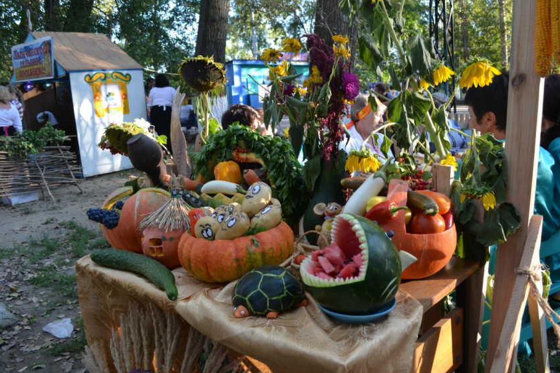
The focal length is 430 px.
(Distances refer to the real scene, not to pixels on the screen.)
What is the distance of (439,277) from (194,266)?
955mm

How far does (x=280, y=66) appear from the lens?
2079 mm

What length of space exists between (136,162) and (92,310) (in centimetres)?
83

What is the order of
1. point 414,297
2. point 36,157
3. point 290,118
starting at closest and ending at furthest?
point 414,297
point 290,118
point 36,157

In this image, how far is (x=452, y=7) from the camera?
26.6 feet

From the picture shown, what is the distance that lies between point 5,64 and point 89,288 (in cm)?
1959

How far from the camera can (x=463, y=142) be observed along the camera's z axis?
4664mm

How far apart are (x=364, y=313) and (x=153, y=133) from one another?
187 cm

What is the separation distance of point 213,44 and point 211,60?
3672mm

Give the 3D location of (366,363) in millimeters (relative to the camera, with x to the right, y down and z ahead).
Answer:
(239, 492, 1185)

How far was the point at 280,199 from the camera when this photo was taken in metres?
2.22

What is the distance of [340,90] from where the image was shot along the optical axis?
190 cm

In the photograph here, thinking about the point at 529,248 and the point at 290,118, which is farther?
the point at 290,118

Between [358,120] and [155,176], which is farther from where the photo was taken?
[358,120]

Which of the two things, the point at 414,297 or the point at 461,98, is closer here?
the point at 414,297

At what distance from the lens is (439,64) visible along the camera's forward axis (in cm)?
179

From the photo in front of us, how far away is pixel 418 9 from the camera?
24403 millimetres

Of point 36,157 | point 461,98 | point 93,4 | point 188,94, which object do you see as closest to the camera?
point 188,94

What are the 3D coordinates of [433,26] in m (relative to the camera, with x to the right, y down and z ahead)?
(3.57, -3.71, 9.92)

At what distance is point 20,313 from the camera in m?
3.62

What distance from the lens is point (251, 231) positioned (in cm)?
171

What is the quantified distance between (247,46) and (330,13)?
3509 cm

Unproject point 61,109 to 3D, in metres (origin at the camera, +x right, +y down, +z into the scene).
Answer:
(-5.80, -2.05, 11.32)
